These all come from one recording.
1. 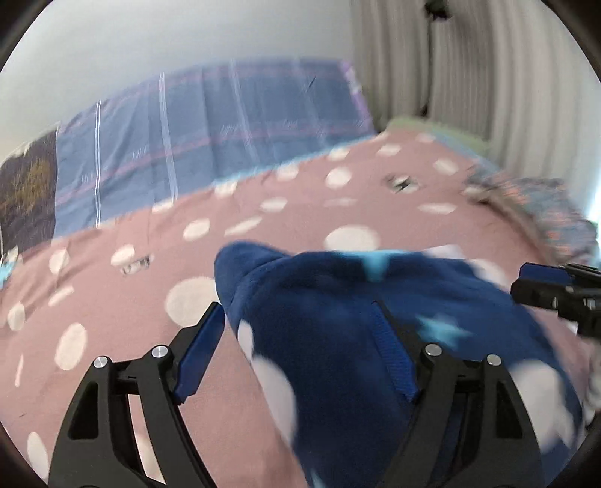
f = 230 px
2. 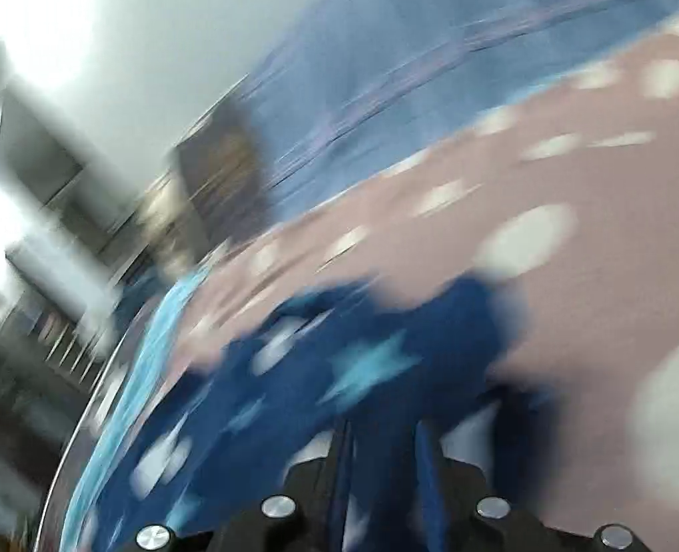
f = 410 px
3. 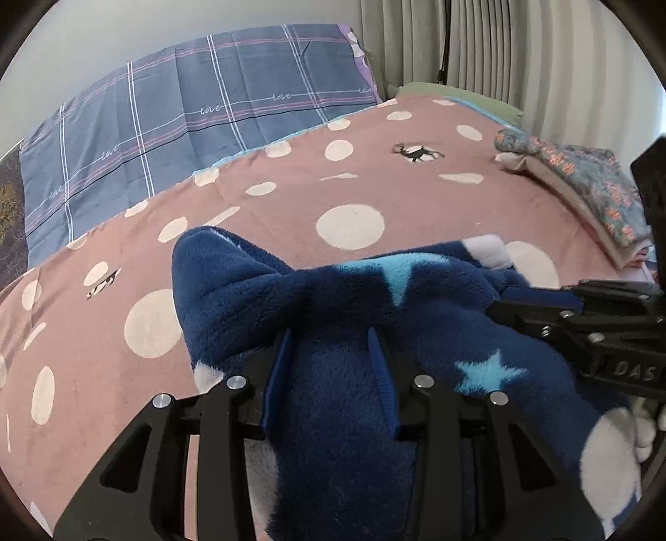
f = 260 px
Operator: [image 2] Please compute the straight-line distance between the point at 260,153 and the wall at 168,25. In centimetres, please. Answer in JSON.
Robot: {"estimate_cm": 69.3}
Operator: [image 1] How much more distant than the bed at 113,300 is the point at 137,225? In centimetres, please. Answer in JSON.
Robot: {"estimate_cm": 27.0}
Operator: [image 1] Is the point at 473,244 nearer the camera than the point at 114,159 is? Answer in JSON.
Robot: {"estimate": true}
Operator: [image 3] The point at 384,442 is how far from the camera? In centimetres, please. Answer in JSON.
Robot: {"estimate_cm": 7.0}
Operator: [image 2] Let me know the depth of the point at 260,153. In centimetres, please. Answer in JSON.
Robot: {"estimate_cm": 124.6}
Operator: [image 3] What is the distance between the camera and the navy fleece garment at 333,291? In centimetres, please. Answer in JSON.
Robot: {"estimate_cm": 11.2}
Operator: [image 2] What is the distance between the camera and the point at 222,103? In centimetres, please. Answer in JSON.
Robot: {"estimate_cm": 130.4}
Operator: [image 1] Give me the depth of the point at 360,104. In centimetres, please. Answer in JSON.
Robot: {"estimate_cm": 99.7}
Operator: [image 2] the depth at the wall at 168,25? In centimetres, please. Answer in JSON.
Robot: {"estimate_cm": 123.0}
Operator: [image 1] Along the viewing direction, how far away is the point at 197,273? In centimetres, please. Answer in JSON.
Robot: {"estimate_cm": 25.7}
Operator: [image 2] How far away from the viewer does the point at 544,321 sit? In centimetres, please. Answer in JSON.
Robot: {"estimate_cm": 19.8}
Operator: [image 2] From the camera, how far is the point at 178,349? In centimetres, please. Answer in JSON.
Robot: {"estimate_cm": 84.3}
